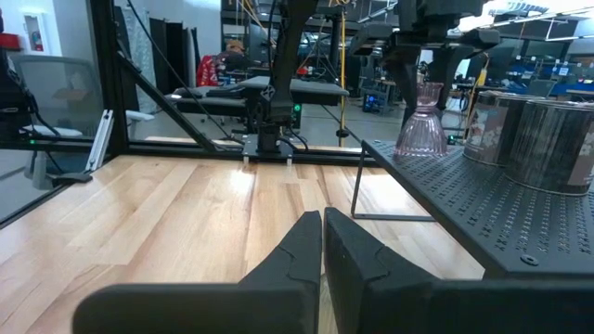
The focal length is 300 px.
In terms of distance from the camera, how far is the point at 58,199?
50.3cm

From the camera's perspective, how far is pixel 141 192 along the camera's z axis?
1.808 feet

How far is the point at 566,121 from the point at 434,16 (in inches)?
7.04

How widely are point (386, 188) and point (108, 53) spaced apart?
67.2cm

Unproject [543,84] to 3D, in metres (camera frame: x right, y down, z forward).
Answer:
(3.214, -1.089, 3.847)

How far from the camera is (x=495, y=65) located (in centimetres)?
392.9

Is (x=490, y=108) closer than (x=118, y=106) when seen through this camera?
Yes

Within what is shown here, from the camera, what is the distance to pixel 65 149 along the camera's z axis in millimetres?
721

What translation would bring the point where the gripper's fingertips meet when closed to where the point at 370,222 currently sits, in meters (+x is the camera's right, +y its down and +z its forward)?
(0.119, 0.071, 0.402)

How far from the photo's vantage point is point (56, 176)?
0.585 m

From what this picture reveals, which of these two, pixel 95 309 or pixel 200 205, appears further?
pixel 200 205

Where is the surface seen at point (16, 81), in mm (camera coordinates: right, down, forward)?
(-619, -197, 666)

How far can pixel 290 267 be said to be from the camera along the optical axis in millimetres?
64

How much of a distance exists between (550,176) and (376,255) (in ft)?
1.145

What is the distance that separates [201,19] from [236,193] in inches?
190.57

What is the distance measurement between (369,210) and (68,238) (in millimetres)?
466

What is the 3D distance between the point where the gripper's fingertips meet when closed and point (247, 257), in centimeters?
31.0

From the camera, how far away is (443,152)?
38.8 centimetres

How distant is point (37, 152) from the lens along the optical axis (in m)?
0.719

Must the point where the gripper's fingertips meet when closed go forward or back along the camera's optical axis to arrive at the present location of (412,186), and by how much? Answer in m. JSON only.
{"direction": "forward", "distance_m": 0.201}

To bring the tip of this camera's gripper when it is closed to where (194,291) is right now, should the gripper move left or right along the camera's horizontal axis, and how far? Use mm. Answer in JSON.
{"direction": "left", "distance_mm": 22}

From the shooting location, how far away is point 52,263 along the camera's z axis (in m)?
0.355

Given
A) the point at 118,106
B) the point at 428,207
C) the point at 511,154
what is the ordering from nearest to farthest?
the point at 428,207
the point at 511,154
the point at 118,106

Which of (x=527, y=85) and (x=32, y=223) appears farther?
(x=527, y=85)

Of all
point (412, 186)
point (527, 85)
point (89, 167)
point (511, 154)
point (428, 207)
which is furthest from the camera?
point (527, 85)

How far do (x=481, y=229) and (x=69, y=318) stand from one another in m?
0.375

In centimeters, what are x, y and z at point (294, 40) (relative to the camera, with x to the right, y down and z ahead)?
(0.1, -27.2, 63.4)
